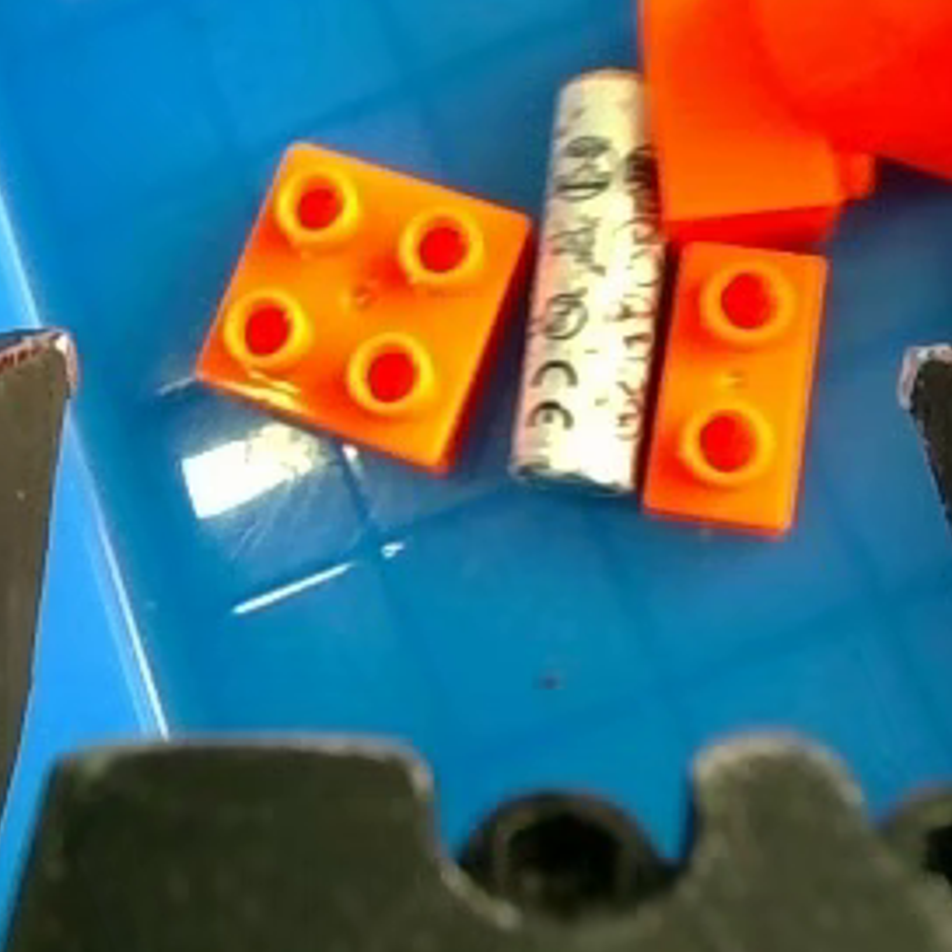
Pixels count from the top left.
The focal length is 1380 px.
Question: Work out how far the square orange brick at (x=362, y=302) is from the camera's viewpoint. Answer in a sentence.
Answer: The depth is 156 mm.

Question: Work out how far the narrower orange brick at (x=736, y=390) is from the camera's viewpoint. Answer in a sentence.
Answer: The depth is 148 mm.

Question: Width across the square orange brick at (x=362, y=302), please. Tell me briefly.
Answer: Around 31 mm across.

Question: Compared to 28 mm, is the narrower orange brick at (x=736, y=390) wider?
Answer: No.

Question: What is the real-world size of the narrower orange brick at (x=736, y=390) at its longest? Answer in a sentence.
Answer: My estimate is 30 mm.

